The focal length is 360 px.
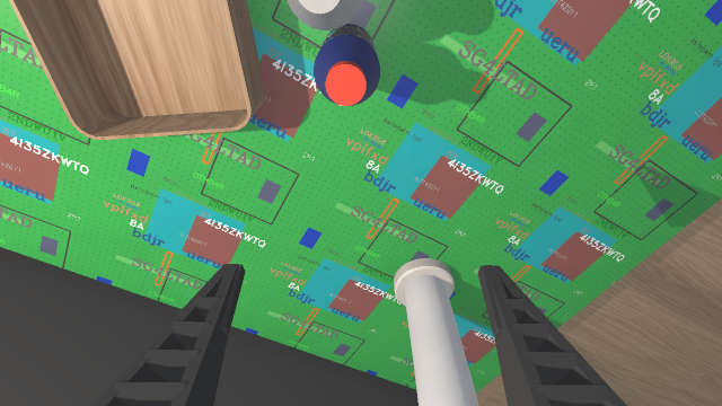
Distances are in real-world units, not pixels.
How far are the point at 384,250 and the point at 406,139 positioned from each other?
173 millimetres

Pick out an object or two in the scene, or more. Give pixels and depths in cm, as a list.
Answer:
- bottle (345, 72): 26.3 cm

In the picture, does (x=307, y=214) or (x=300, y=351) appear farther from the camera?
(x=300, y=351)

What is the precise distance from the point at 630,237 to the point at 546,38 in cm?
32.4

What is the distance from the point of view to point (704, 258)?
1.54 metres

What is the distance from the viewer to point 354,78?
265 millimetres

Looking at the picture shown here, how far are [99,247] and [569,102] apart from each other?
2.118ft

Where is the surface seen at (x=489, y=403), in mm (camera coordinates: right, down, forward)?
(731, 1144, 2083)

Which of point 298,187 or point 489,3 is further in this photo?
point 298,187

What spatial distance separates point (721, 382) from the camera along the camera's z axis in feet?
6.59

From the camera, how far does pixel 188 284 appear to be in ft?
1.83

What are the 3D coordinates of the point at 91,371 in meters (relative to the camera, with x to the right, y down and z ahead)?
(-0.339, 0.213, 0.460)

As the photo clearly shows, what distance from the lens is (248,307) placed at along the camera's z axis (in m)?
0.59

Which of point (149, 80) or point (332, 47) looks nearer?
point (332, 47)

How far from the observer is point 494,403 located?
2084mm

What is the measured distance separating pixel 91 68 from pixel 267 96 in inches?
7.25

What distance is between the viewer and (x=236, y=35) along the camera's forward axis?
324 mm

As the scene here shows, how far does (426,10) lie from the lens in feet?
1.21
